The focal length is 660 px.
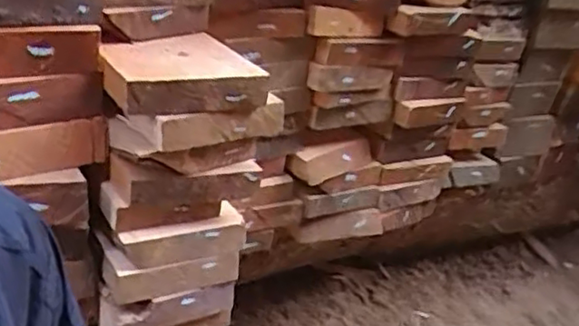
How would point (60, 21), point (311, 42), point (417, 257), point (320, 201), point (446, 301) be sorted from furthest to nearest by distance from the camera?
point (417, 257) > point (446, 301) > point (320, 201) > point (311, 42) > point (60, 21)

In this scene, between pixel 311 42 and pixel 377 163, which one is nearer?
pixel 311 42

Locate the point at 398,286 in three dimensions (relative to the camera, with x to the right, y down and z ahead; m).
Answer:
(0.191, 0.216, 1.156)

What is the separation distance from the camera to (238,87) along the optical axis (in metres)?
0.559

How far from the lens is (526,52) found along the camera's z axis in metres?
0.974

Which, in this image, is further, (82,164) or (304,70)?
(304,70)

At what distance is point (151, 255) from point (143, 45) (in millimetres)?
193

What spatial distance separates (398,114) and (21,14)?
485 mm

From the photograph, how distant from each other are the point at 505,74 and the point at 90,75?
621 millimetres

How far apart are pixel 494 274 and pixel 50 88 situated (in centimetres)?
93.9

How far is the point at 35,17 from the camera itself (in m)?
0.528

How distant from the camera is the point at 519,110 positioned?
1.058 m

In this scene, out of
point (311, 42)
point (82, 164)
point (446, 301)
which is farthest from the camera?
point (446, 301)

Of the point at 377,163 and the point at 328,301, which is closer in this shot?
the point at 377,163

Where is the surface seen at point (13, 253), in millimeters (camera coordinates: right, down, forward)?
(-152, 50, 364)

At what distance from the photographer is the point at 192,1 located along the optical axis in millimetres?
638

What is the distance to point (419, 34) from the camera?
2.653 ft

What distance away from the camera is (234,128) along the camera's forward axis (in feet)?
1.903

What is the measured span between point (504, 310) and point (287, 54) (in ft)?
2.230

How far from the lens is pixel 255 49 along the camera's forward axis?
2.403 feet

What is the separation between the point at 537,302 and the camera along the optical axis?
119.9 cm

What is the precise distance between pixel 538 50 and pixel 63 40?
2.336 feet

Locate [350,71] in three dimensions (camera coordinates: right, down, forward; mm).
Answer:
(72, -108, 781)
